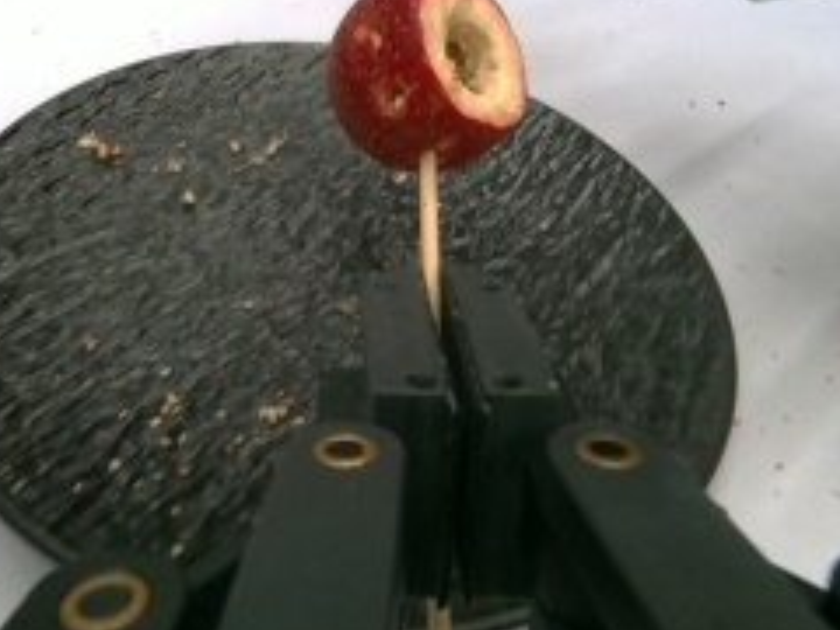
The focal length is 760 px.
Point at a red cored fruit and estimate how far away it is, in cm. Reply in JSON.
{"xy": [428, 85], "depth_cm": 9.6}
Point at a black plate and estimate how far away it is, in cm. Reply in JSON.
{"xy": [134, 281], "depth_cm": 19.8}
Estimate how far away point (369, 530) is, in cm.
6.1
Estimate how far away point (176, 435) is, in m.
0.167
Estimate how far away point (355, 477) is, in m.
0.068
